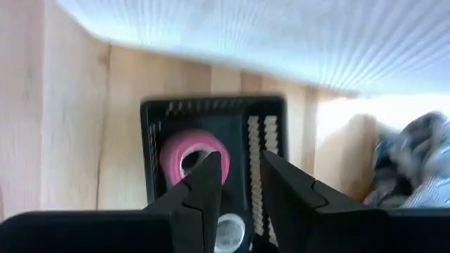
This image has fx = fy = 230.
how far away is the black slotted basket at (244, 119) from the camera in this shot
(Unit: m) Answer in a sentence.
The black slotted basket at (244, 119) has a depth from the camera of 0.232 m.

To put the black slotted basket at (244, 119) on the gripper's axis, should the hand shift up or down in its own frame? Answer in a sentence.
In gripper coordinates, the vertical direction toward the black slotted basket at (244, 119) is down.

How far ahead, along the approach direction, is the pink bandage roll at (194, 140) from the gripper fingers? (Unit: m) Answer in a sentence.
Counting only the direction the gripper points, the pink bandage roll at (194, 140) is ahead of the jaw tips by 0.079 m.

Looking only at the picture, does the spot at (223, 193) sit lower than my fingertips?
Yes.

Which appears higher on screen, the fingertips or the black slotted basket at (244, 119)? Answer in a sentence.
In the picture, the black slotted basket at (244, 119) appears higher than the fingertips.

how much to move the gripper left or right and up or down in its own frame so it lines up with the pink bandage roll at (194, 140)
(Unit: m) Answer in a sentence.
In the gripper frame, pointing the fingers straight at the pink bandage roll at (194, 140) calls for a shift of 0.036 m to the left and 0.023 m down.

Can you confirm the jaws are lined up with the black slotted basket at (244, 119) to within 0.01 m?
No

